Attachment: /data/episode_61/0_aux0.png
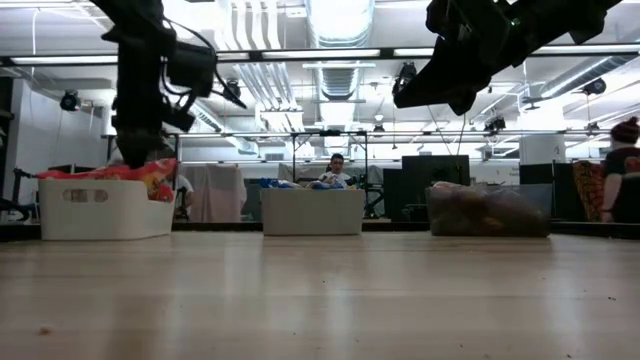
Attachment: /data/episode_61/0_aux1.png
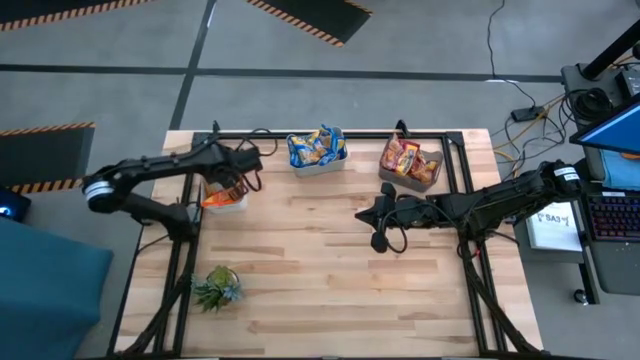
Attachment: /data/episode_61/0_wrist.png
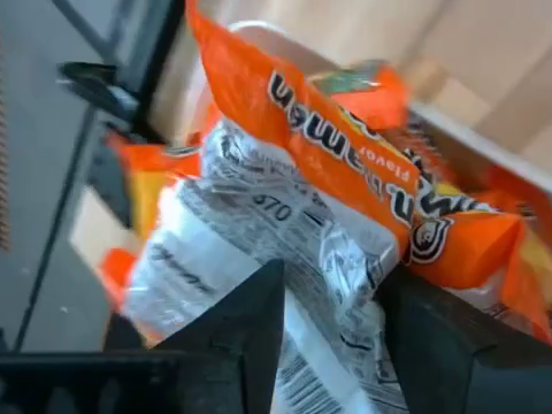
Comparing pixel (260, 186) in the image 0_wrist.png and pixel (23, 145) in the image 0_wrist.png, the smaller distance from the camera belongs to pixel (260, 186) in the image 0_wrist.png.
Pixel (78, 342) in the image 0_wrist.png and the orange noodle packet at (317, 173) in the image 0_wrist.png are 2948mm apart.
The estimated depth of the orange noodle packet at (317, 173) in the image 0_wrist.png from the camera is 93mm.
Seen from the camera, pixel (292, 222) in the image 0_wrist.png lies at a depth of 102mm.
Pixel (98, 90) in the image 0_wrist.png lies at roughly 287mm from the camera.
